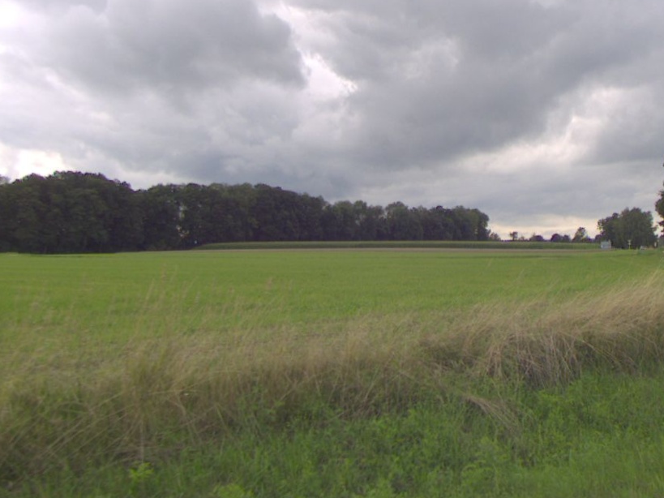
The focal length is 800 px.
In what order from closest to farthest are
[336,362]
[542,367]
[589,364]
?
[336,362] < [542,367] < [589,364]

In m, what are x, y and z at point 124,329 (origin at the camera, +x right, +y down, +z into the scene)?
(-2.96, 1.12, 11.99)

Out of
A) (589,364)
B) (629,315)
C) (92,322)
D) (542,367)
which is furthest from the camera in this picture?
(92,322)

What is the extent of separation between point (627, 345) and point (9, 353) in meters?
7.16

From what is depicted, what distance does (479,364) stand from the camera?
286 inches

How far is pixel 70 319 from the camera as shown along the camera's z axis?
14.5m

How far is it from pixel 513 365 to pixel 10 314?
1121 centimetres

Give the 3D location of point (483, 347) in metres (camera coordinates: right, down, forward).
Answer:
(1.46, 0.90, 7.57)

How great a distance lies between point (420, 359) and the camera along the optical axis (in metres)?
7.32

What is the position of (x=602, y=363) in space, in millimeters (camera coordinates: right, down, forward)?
(2798, 1138, 8066)

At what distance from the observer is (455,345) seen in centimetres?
769

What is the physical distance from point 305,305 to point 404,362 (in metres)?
8.81

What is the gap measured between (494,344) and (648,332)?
2.46m

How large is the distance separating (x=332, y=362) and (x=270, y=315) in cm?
684

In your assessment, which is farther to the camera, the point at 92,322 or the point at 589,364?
the point at 92,322

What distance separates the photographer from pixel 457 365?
297 inches

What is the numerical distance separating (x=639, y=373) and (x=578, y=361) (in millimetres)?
833

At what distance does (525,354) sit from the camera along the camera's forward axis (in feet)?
24.2

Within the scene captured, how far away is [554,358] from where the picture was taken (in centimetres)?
759

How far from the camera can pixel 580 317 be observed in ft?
26.5

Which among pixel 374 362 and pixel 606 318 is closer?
pixel 374 362

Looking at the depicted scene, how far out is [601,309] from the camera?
884 centimetres
